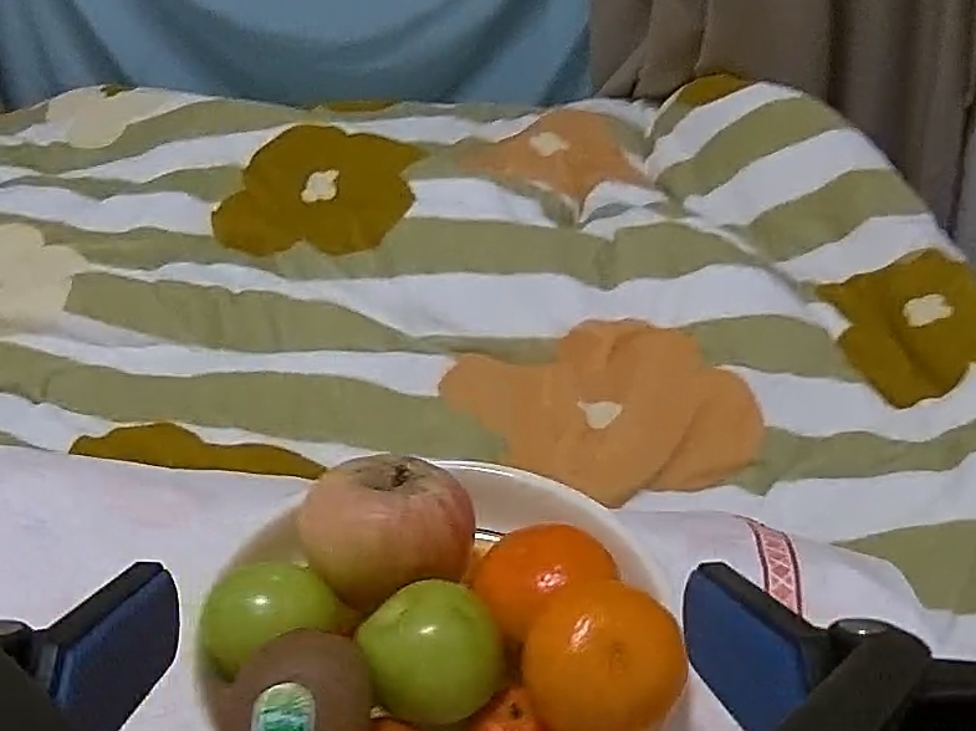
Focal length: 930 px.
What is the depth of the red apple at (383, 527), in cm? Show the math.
True span ~ 7.5 cm
Edges: (300, 558), (471, 496)
Span in pixels = sqrt((471 - 300)**2 + (558 - 496)**2) = 182 px
Distance from the camera = focal length * true span / span in pixels = 930 * 7.5 / 182 = 38.3 cm
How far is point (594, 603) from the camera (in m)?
0.313
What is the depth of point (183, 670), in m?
0.382
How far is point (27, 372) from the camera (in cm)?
89.8
